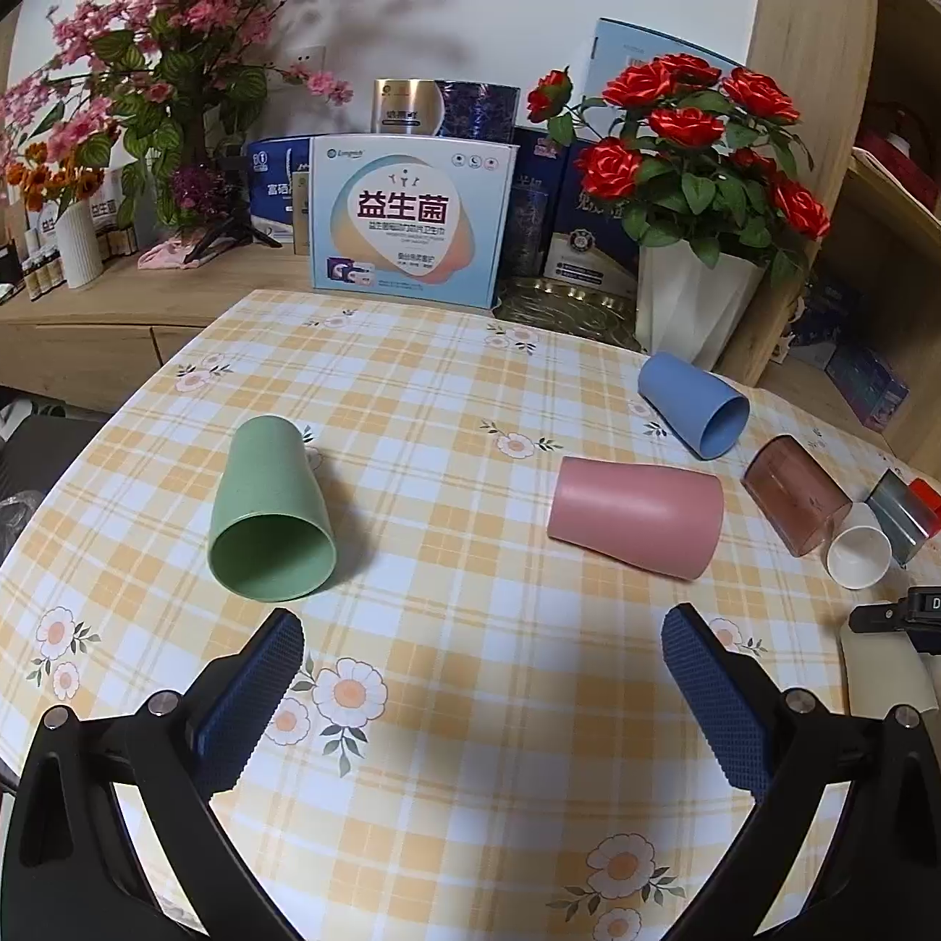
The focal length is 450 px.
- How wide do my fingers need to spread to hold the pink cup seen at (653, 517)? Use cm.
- approx. 6.2 cm
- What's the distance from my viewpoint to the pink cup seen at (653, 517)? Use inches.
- approx. 9.7 in
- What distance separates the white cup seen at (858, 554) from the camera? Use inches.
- approx. 11.4 in
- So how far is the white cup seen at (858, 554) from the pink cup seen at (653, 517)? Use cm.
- approx. 24.8 cm
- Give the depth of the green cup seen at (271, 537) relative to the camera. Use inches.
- approx. 9.8 in
